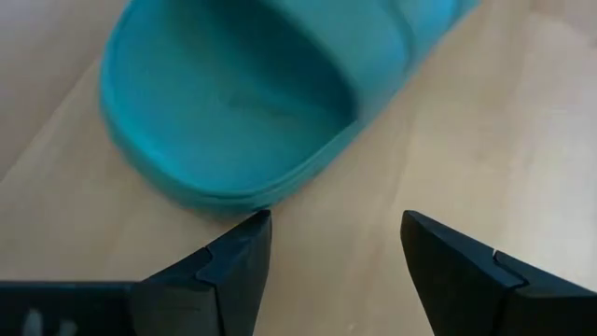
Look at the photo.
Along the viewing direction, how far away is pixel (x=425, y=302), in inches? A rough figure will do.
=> 4
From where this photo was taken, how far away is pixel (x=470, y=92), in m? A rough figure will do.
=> 0.15
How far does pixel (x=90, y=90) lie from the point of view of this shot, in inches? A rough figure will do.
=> 5
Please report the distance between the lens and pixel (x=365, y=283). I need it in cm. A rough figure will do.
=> 11
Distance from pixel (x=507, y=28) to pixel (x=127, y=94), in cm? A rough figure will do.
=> 20
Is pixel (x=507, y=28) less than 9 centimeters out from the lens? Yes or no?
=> no
